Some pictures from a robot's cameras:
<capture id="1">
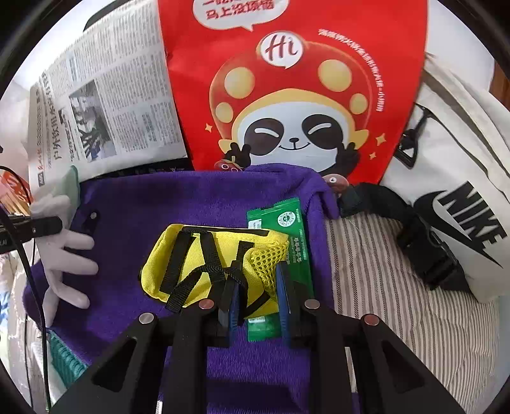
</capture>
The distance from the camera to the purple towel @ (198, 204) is 21 centimeters.
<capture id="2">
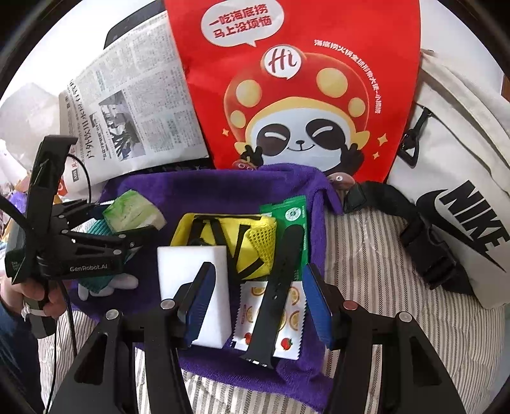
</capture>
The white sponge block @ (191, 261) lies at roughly 13 centimeters from the camera.
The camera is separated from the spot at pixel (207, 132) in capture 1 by 18 centimeters.
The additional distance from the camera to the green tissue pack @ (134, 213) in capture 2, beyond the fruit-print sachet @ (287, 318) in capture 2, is 5 centimeters.
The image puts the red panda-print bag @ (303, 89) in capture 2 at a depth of 15 centimeters.
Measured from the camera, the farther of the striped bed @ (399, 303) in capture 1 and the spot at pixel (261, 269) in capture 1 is the striped bed @ (399, 303) in capture 1.
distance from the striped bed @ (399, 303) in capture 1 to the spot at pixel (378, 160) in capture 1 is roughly 15 centimeters
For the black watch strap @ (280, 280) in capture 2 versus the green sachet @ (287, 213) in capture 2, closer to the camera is the black watch strap.
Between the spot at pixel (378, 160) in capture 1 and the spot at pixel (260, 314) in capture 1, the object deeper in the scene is the spot at pixel (378, 160) in capture 1.
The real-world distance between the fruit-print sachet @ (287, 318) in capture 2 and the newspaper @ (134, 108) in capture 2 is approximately 28 centimeters.
